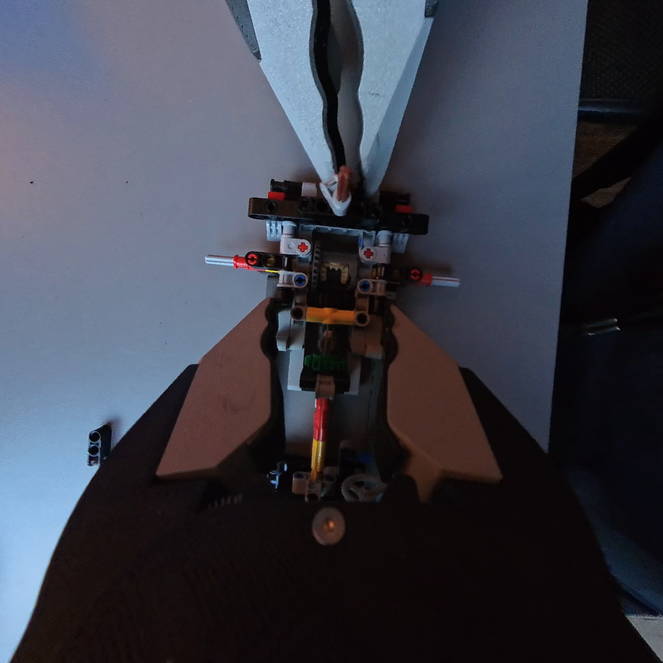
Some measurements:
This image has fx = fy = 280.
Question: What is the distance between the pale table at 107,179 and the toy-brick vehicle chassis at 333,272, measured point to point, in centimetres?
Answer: 14.4 centimeters

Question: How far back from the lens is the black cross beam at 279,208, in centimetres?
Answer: 13.2 centimeters

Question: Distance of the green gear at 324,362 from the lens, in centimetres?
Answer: 13.5 centimeters

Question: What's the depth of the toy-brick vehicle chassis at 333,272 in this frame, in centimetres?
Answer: 14.3 centimeters

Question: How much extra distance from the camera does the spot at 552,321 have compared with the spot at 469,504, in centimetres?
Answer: 10.4 centimeters

